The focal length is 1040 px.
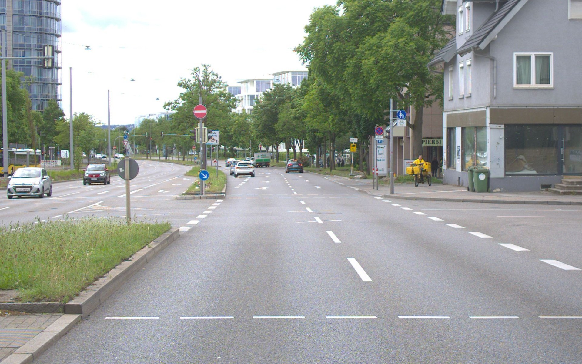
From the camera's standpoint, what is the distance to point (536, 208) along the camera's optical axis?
112 feet

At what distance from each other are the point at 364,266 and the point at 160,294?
420 centimetres

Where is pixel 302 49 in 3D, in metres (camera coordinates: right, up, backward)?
(0.80, 7.82, -63.40)

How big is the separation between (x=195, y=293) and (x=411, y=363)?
14.3ft

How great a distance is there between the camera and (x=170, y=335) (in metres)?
9.06

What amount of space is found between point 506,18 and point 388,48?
49.8 ft

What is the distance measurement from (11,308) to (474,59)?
41.5 m

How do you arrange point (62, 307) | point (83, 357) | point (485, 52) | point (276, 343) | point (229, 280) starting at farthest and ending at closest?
point (485, 52) → point (229, 280) → point (62, 307) → point (276, 343) → point (83, 357)

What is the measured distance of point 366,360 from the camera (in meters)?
8.07

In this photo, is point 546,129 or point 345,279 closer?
point 345,279

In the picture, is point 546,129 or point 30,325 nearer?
point 30,325

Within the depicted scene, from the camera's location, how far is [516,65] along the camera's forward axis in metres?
43.5

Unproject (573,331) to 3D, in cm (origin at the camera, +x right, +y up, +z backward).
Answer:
(261, -140, -954)

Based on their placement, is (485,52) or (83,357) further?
(485,52)

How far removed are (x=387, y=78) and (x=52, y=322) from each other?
163ft

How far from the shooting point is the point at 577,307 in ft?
36.5

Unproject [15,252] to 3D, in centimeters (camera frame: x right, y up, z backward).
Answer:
(-345, -93, -1312)

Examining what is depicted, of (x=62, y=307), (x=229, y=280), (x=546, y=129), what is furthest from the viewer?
(x=546, y=129)

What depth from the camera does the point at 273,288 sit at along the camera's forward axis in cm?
1241

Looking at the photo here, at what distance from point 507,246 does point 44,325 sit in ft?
37.8

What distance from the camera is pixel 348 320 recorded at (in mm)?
10029

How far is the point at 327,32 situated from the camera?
62373 mm

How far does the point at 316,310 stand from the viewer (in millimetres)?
10662
